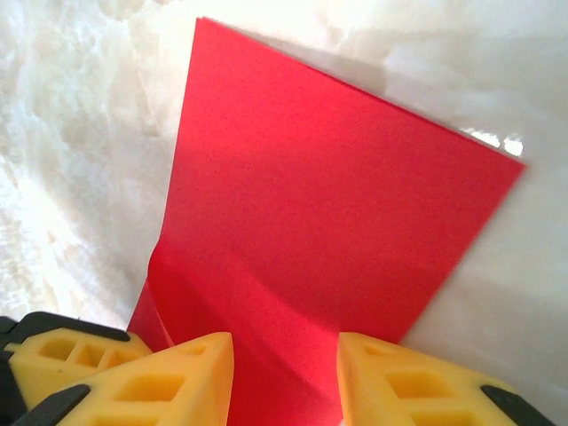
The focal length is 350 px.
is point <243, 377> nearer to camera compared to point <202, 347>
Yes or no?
no
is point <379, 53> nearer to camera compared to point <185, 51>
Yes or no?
yes
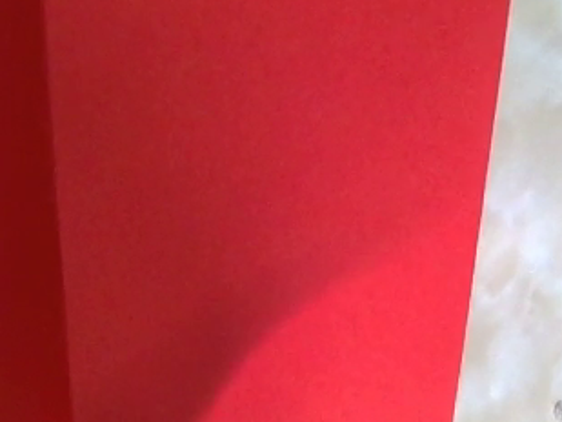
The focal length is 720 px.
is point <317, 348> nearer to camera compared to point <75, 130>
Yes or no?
no
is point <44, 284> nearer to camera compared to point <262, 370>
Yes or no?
yes
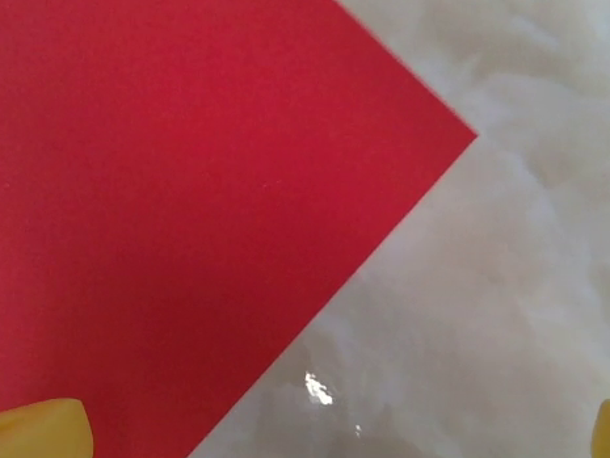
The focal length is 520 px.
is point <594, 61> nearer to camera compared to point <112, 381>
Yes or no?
no
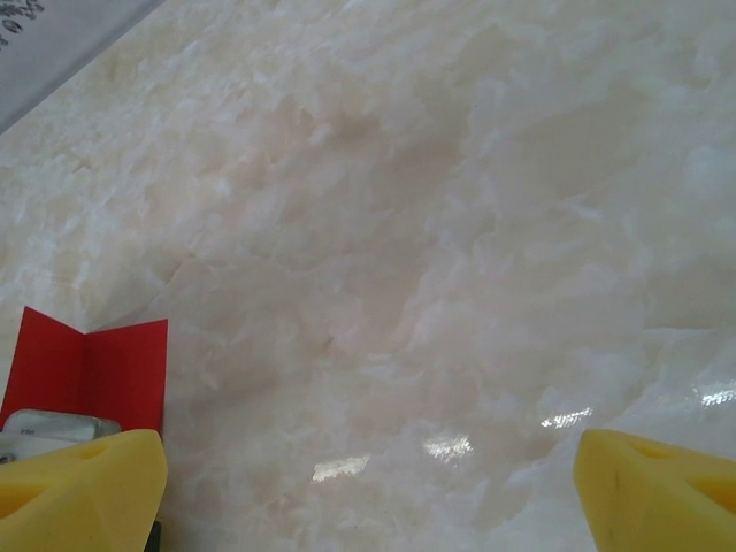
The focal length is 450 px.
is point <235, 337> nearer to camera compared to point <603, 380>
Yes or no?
no
